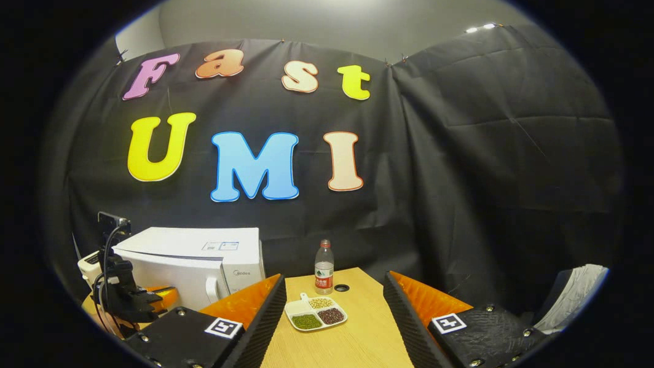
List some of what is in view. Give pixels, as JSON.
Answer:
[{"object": "water bottle", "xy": [323, 268]}, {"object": "wooden table", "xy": [341, 357]}]

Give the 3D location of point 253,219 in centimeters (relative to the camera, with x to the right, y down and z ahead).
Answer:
(-28.0, 14.8, 70.2)

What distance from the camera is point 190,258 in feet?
1.030

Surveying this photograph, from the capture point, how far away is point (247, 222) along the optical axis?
2.266 ft

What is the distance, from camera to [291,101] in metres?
0.795

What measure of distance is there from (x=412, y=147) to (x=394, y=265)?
0.676 meters

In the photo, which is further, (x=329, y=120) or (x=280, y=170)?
(x=329, y=120)

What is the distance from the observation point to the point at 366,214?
880 millimetres

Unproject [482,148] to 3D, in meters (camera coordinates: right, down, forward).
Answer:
(0.620, -0.171, 0.602)

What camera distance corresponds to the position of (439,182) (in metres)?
0.792

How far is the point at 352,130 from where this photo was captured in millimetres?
900

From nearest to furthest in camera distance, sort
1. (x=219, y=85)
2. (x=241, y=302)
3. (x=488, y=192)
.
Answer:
(x=241, y=302) < (x=488, y=192) < (x=219, y=85)

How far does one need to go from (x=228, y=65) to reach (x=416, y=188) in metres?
1.126

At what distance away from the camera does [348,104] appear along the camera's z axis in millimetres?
909

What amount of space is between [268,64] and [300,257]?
1.014 meters

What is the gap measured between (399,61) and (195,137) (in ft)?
4.352

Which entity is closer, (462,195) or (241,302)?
(241,302)

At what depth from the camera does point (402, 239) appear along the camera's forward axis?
34.88 inches
